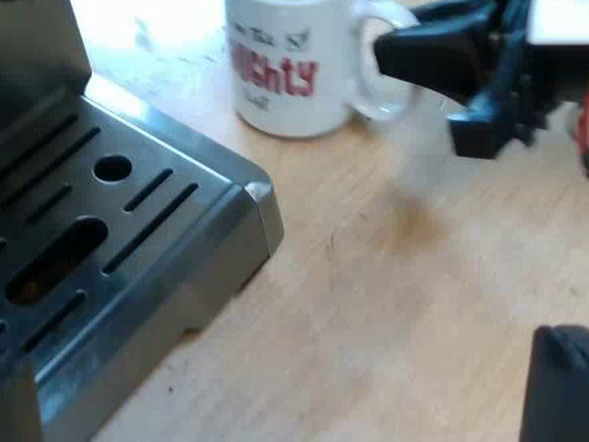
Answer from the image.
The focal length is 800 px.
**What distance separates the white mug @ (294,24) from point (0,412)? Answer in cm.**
Approx. 34.4 centimeters

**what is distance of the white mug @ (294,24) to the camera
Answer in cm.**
Approx. 41.8 centimeters

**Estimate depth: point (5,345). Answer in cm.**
Approx. 32.5 centimeters

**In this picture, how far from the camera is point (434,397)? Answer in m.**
Approx. 0.391 meters

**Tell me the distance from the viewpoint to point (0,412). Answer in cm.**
Approx. 10.1 centimeters

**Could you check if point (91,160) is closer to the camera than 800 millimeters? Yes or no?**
Yes

